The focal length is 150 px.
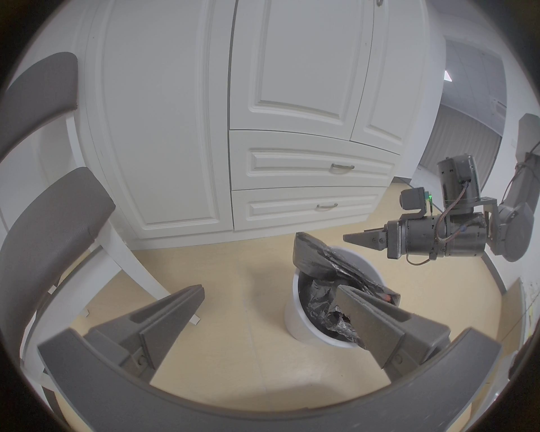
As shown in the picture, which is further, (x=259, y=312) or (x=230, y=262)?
(x=230, y=262)

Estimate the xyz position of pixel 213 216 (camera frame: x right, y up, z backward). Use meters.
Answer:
(-0.199, -0.002, -0.500)

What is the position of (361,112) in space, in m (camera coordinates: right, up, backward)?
(0.305, 0.343, -0.369)

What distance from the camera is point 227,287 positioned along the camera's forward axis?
1.537 feet

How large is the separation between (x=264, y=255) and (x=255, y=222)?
0.142 m

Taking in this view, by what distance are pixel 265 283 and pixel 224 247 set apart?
22.6cm

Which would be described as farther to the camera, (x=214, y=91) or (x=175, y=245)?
(x=175, y=245)

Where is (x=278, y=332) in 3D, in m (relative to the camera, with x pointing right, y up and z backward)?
(0.026, -0.355, -0.371)

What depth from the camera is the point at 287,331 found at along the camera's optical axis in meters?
0.377

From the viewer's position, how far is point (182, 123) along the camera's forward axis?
28.5 centimetres

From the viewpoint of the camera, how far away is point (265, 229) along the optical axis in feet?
2.042

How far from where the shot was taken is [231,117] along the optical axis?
312mm

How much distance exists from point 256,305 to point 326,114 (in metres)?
0.632

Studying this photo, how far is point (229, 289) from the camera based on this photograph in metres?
0.463

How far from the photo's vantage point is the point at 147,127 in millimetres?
259

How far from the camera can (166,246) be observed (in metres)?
0.537

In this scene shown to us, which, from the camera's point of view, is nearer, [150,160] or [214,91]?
[214,91]

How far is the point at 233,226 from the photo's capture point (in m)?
0.558

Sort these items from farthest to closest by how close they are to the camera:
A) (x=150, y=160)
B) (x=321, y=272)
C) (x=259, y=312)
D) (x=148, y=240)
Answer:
(x=148, y=240)
(x=259, y=312)
(x=150, y=160)
(x=321, y=272)

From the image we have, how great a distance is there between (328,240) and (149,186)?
0.758 m

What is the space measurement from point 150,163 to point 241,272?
0.463 metres

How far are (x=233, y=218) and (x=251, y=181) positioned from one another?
164mm

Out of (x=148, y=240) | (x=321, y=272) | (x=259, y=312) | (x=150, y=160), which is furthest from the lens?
(x=148, y=240)
